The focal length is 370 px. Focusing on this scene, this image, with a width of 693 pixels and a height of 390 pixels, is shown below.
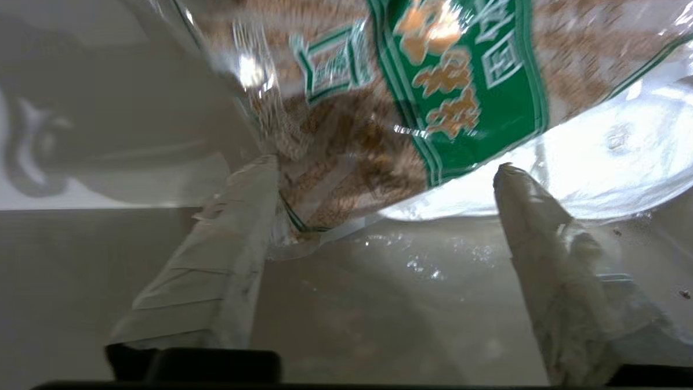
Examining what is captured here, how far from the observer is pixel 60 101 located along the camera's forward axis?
0.172 m

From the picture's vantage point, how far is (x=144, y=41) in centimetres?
16.4

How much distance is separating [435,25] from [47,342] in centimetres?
20.3

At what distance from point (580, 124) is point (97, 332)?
0.276 meters

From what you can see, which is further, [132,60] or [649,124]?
[649,124]

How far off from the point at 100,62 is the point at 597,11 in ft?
0.747

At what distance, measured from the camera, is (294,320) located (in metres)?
0.199

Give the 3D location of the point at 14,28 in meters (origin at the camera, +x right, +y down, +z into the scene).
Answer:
(-0.132, -0.066, 0.150)

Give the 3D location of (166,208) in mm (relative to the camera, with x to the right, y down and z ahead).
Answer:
(-108, 8, 224)

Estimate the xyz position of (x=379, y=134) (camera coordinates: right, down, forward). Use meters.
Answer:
(0.014, -0.026, 0.159)

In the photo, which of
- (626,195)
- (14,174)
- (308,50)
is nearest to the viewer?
(308,50)

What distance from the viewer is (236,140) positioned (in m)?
0.212

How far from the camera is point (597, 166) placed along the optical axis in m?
0.243

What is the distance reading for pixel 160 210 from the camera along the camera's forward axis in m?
0.222

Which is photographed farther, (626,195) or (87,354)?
(626,195)

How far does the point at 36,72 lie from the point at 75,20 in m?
0.031

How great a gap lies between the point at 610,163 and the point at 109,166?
30.8 cm

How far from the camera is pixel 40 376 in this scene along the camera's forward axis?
0.148 m

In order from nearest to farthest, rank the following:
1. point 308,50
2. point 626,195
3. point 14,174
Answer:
point 308,50
point 14,174
point 626,195

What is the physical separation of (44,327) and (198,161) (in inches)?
4.06

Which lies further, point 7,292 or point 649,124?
point 649,124

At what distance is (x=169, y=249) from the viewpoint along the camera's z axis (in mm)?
204

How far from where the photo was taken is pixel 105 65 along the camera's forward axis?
0.167 meters
